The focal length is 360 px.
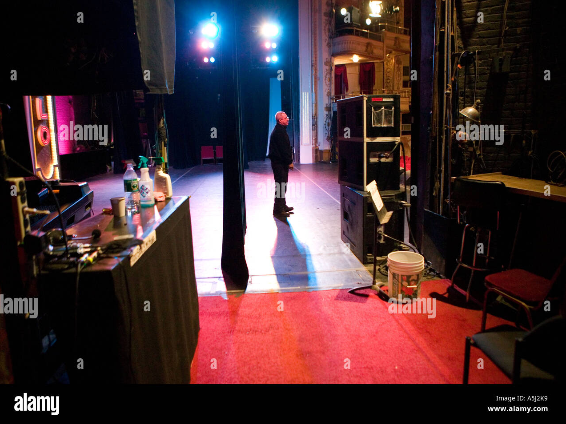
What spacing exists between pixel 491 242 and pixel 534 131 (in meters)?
1.17

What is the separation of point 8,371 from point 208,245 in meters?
3.33

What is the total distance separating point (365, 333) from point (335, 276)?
1.05 metres

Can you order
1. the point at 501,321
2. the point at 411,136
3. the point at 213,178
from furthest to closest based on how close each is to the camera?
the point at 213,178, the point at 411,136, the point at 501,321

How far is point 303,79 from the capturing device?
13154 millimetres

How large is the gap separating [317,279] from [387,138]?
5.66 feet

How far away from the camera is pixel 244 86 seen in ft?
43.5

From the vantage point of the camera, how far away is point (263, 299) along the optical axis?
3317 mm

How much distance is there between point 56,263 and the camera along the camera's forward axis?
134 centimetres

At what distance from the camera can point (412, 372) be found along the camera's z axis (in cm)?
229

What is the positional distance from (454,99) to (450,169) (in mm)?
738

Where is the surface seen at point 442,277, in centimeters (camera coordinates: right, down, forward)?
(164, 67, 370)

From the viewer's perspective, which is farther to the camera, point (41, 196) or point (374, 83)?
point (374, 83)

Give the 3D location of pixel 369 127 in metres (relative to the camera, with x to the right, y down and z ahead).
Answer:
(0.94, -0.92, 3.91)

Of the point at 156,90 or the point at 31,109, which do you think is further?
the point at 31,109

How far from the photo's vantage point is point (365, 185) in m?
3.99

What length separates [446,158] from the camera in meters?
3.81

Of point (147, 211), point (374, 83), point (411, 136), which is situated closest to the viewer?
point (147, 211)

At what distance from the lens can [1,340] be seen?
1.47 meters

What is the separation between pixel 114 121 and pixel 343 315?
38.2 ft

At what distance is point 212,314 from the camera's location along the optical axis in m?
3.08

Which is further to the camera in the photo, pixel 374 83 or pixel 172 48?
pixel 374 83

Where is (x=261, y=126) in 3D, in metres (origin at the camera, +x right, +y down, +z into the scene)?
(-0.84, -3.36, 14.11)
